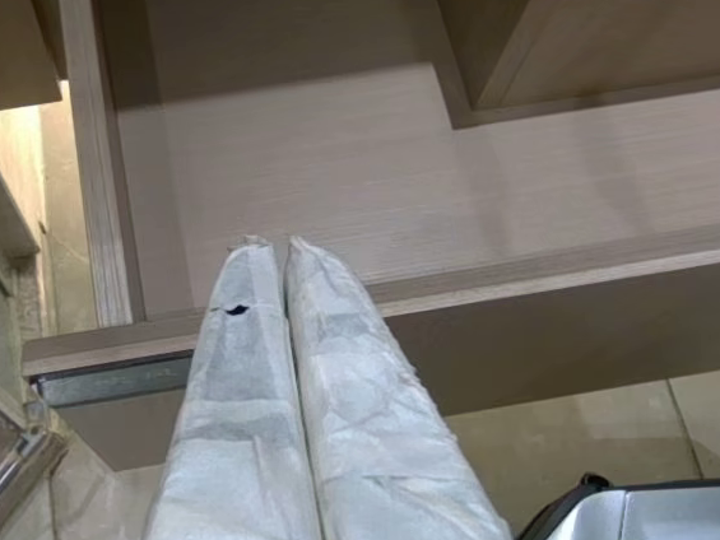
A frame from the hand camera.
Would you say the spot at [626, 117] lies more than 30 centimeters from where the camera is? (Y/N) Y
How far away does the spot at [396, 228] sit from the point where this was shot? Approximately 54 centimeters
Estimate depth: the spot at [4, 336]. Approximately 63 centimeters
